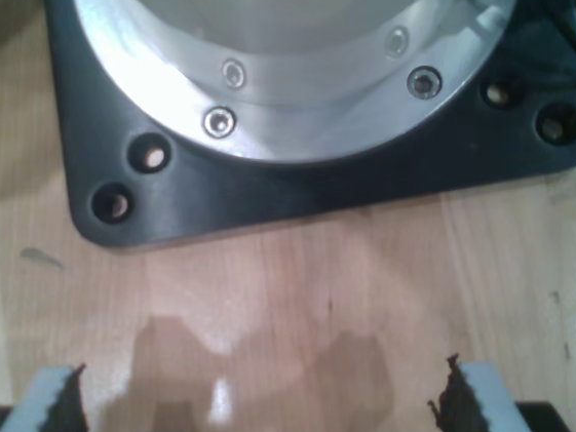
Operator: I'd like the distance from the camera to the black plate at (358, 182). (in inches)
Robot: 6.7 in
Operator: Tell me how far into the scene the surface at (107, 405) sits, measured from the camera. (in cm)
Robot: 17.3 cm
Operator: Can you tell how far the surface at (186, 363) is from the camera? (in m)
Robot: 0.173 m
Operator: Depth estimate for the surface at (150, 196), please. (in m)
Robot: 0.173 m
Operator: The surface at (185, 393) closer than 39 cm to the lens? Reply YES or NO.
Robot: YES
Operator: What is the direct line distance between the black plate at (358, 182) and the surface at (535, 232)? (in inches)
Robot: 1.9 in
